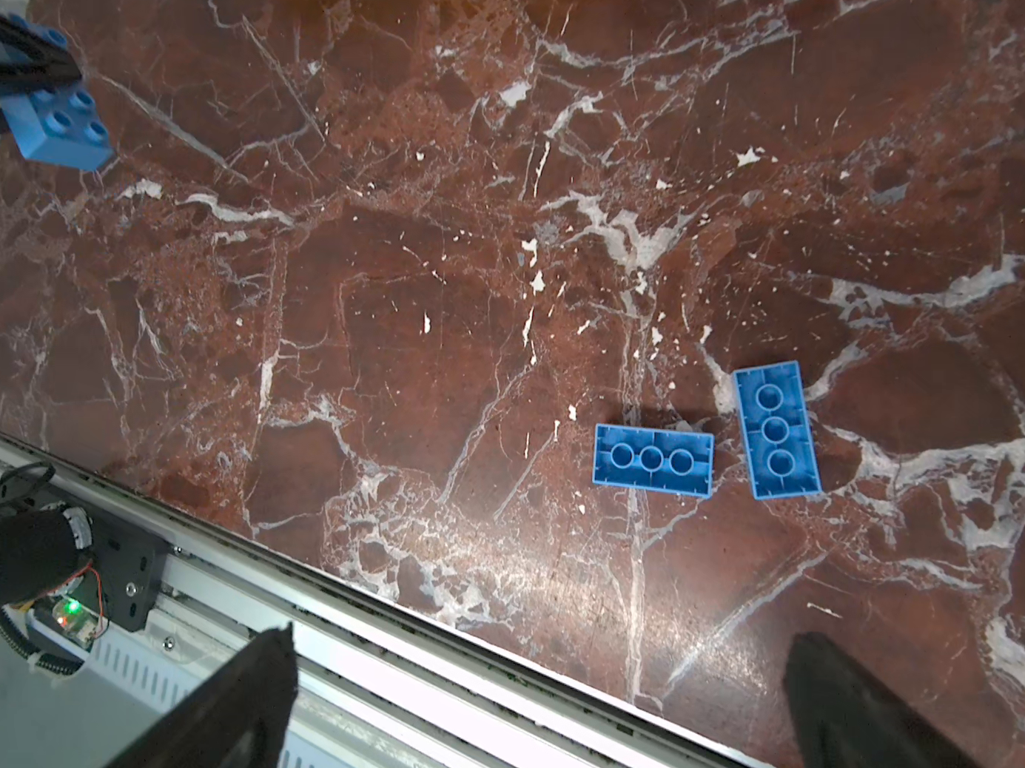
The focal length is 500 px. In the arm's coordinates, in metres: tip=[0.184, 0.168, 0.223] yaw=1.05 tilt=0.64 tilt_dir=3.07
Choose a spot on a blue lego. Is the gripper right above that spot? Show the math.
Blue lego: pixel (767, 388)
Spot straight below the gripper: (640, 492)
Offset right in the picture: about 0.069 m
Offset up in the picture: about 0.056 m
Picture right, in the arm's axes = (cos(yaw), sin(yaw)) = (cos(1.05), sin(1.05)) = (0.498, 0.867)
Picture up, in the arm's axes = (-sin(yaw), cos(yaw)) = (-0.867, 0.498)
Move = offset right * picture right + offset up * picture up = 0.069 * (0.498, 0.867) + 0.056 * (-0.867, 0.498) = (-0.014, 0.088) m
Target = tip + move = (0.184, 0.168) + (-0.014, 0.088) = (0.170, 0.256) m
Distance to move = sqrt((-0.014)^2 + 0.088^2) = 0.089 m
Lined up (within 0.02 m)? 0.089 >= 0.02, so no
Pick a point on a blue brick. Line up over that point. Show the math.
Blue brick: pixel (61, 135)
Spot straight below the gripper: (640, 492)
Offset right in the picture: about -0.260 m
Offset up in the picture: about 0.175 m
Picture right, in the arm's axes = (cos(yaw), sin(yaw)) = (cos(1.05), sin(1.05)) = (0.498, 0.867)
Picture up, in the arm's axes = (-sin(yaw), cos(yaw)) = (-0.867, 0.498)
Move = offset right * picture right + offset up * picture up = -0.260 * (0.498, 0.867) + 0.175 * (-0.867, 0.498) = (-0.281, -0.138) m
Target = tip + move = (0.184, 0.168) + (-0.281, -0.138) = (-0.097, 0.030) m
Distance to move = sqrt((-0.281)^2 + (-0.138)^2) = 0.313 m
Already lined up (within 0.02 m)? 0.313 >= 0.02, so no
